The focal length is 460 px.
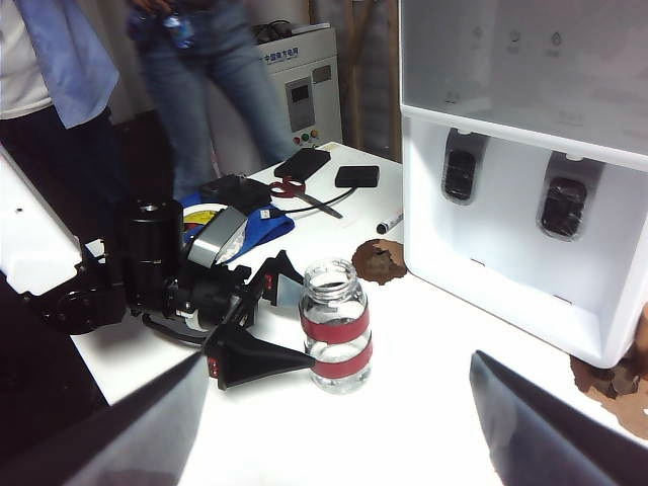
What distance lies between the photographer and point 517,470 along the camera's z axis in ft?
0.276

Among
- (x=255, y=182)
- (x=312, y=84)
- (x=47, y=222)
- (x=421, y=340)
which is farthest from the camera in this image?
(x=312, y=84)

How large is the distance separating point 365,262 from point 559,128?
0.317m

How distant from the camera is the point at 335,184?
82.1cm

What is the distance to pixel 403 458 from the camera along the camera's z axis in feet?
1.283

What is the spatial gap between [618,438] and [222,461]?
0.400 meters

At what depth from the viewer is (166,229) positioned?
0.422 m

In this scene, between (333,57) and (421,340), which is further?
(333,57)

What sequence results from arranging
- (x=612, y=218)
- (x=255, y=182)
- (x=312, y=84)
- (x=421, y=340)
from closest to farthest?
(x=612, y=218)
(x=421, y=340)
(x=255, y=182)
(x=312, y=84)

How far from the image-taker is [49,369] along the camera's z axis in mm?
1539

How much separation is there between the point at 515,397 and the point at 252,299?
383mm

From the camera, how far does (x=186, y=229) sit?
66.7 cm

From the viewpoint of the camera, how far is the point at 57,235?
441 millimetres

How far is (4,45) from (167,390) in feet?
3.570

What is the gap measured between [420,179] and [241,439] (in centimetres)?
32.4

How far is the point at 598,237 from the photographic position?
0.413 m

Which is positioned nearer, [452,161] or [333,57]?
[452,161]

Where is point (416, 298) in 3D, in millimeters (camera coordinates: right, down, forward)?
(104, 68, 553)

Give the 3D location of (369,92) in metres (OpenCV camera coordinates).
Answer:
(0.193, -0.733, 2.267)

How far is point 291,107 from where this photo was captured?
6.366 ft

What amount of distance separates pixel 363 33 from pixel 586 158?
1.974m

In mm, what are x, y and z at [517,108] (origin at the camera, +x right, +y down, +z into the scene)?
(152, -108, 375)
